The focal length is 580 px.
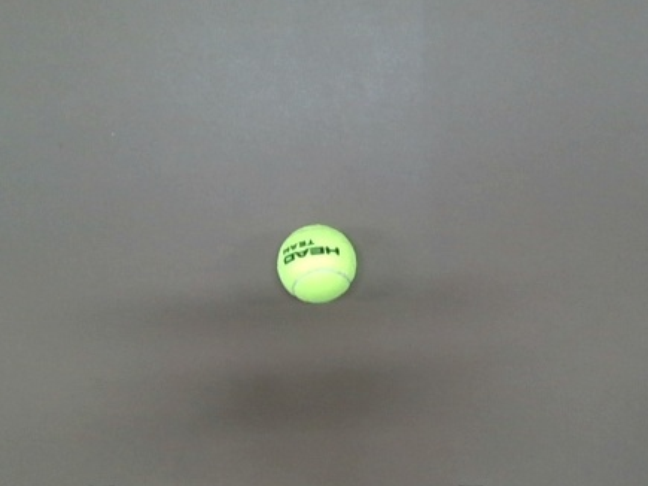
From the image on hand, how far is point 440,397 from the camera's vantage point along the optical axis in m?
0.580

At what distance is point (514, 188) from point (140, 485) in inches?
19.18

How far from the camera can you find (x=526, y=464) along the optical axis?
58.9cm

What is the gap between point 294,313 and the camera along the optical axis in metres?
0.570

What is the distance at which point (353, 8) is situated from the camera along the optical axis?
1.736 feet

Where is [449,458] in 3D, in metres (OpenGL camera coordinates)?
(0.131, -0.225, -0.589)

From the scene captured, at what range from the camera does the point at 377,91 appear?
1.768 ft

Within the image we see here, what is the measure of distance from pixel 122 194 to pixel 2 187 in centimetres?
11.6

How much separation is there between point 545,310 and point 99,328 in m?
0.446

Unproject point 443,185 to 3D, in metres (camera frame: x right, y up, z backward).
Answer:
(0.113, 0.053, -0.550)

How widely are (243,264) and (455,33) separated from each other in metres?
0.289

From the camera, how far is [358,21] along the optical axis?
1.740ft

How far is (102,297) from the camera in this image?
0.570 metres

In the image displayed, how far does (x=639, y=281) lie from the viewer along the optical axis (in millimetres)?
562

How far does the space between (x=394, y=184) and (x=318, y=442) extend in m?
0.274

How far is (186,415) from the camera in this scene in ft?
1.919

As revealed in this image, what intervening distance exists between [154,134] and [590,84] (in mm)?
407

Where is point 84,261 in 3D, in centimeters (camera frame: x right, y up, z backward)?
(-23.5, -1.9, -56.5)
